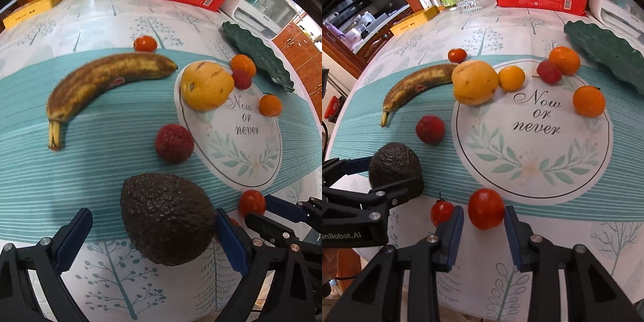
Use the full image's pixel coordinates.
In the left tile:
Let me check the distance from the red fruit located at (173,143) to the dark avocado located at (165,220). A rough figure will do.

6 cm

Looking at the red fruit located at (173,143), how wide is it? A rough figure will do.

3 cm

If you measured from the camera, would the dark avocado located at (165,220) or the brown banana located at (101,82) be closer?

the dark avocado

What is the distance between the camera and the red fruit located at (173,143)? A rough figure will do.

12 cm

